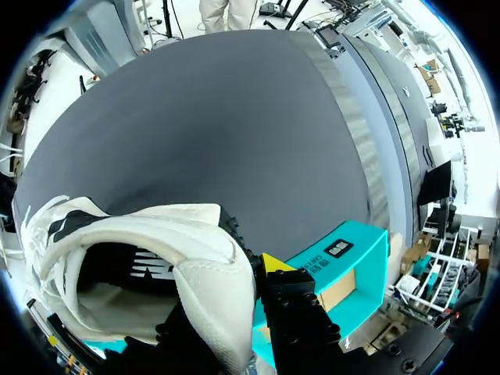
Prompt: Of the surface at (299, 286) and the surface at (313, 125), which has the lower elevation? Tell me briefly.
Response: The one that's lower is the surface at (313, 125).

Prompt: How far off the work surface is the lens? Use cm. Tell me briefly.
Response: The camera is 32.8 centimeters above the work surface.

